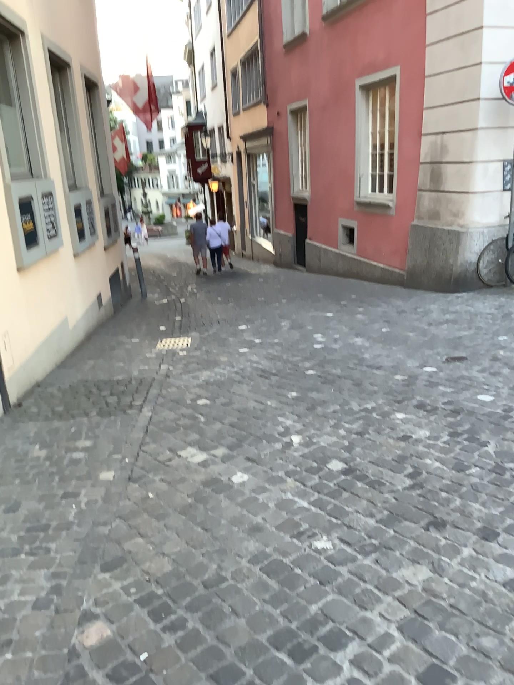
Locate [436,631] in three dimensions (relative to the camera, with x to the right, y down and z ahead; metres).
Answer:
(0.58, 0.95, 1.82)

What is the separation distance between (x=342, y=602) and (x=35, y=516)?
1.55 m

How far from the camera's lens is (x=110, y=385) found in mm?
4863

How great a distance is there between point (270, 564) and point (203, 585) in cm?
27

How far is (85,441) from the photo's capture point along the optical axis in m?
3.64

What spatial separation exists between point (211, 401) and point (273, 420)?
2.11ft

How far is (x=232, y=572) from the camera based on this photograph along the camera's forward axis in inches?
86.1

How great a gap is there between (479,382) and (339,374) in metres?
1.07

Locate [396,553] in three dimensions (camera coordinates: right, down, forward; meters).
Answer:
(0.55, 0.86, 2.24)

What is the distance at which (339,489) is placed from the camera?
278 centimetres

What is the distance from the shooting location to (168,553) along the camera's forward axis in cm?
235

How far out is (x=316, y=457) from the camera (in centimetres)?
317

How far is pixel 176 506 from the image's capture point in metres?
2.74

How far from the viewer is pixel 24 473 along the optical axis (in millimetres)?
3203

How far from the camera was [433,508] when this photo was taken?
2559 mm

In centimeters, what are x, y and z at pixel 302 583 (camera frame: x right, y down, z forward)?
(17, 92, 209)

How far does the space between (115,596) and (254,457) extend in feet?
4.14

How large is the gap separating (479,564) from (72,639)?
1483 mm
